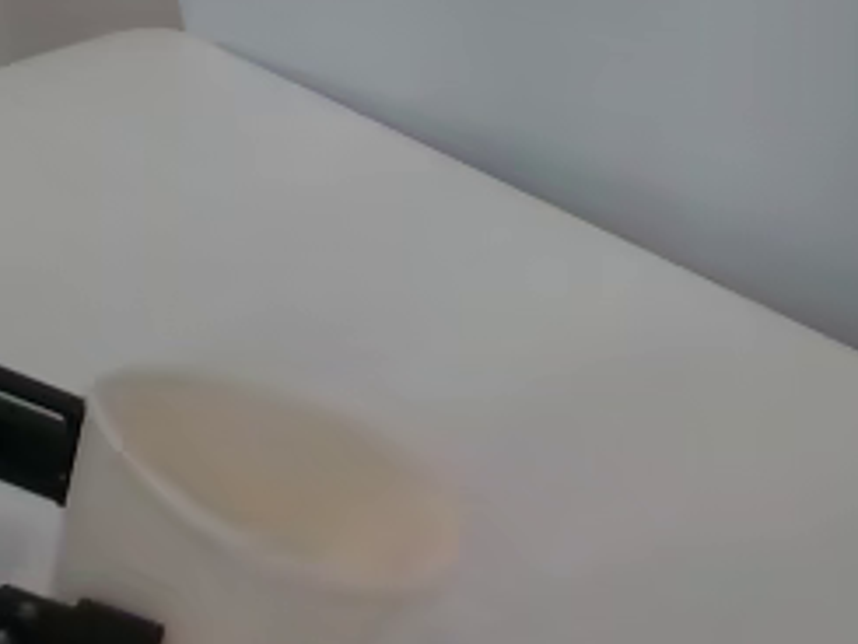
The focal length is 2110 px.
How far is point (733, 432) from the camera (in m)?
0.579
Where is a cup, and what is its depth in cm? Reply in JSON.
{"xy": [197, 519], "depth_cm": 39.7}
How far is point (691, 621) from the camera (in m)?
0.505
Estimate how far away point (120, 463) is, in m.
0.402
